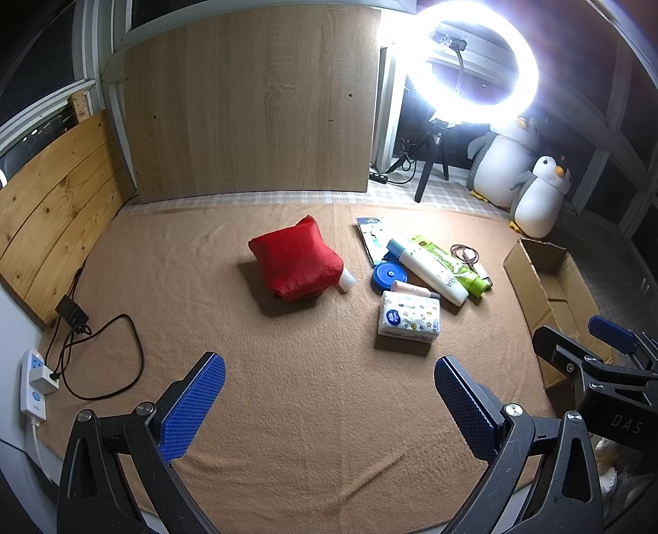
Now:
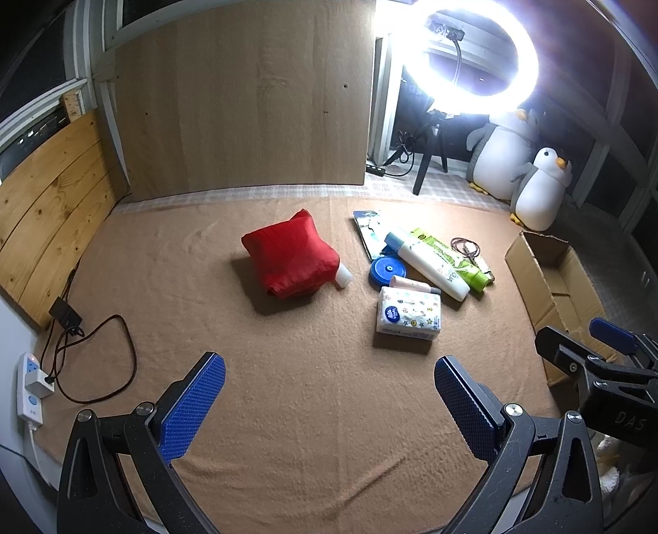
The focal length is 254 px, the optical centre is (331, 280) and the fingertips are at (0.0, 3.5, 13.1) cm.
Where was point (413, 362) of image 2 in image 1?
[413, 363]
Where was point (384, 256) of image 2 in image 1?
[386, 261]
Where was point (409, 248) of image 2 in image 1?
[410, 254]
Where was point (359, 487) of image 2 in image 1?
[360, 483]
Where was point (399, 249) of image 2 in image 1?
[400, 255]
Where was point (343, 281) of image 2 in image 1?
[346, 286]
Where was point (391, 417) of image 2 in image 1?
[392, 417]
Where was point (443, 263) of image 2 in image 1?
[443, 269]
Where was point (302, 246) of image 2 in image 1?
[307, 251]
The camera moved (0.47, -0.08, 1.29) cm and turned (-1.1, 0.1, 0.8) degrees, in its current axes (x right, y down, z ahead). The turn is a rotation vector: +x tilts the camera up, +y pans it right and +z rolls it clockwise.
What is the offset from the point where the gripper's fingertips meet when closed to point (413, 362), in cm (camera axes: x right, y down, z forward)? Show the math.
In image 1: (413, 363)
Lens distortion: small
Without the rotation = (413, 363) rotated by (1.1, -0.1, -0.8) degrees = (413, 356)
Disparity in y = 356 - 362 = -6 px, too small to triangulate
Depth by eye ≈ 27.5 cm
Right of the camera ≈ 9.7 cm
Down from the camera ≈ 9.6 cm
From the fingertips = (right, down, depth) - fingertips = (9.7, 9.6, 27.5) - (0.0, 3.5, 13.1) = (9.7, 6.1, 14.4) cm
If I closed now, would that point be between the fingertips? no
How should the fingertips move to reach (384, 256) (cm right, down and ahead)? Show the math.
In image 1: (386, 261)
Lens distortion: small
Without the rotation = (386, 261) rotated by (1.1, -0.1, -0.8) degrees = (385, 255)
Disparity in x = 385 - 384 = 1 px, too small to triangulate
Depth by eye ≈ 35.9 cm
Right of the camera ≈ 7.7 cm
Down from the camera ≈ -3.5 cm
From the fingertips = (right, down, depth) - fingertips = (7.7, -3.5, 35.9) - (0.0, 3.5, 13.1) = (7.7, -7.0, 22.8) cm
If I closed now, would that point be between the fingertips? no
